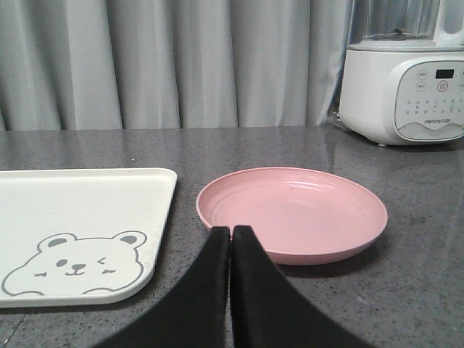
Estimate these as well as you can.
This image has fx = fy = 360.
[request] Forward distance along the gripper's axis, fingertips to the pink plate, in mm? Digits only.
[reply] 262
[request] Approach-axis distance from fingertips to the tray, please. (Unit: mm) Digits only.
[reply] 226
[request] Is the target, the pink plate, left or right of where the fingers are?
[reply] right
[request] Is the tray positioned to the left or right of the gripper in this frame?
[reply] left
